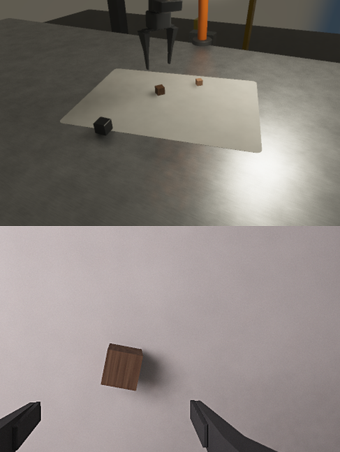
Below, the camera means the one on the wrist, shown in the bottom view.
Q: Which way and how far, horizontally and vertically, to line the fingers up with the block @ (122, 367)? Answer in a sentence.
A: Depth aside, aligning with the block @ (122, 367) needs a move of 0.0 in to the right and 0.3 in up.
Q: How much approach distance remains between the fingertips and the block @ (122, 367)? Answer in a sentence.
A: Counting only the direction the gripper points, the block @ (122, 367) is ahead of the jaw tips by 2.5 in.
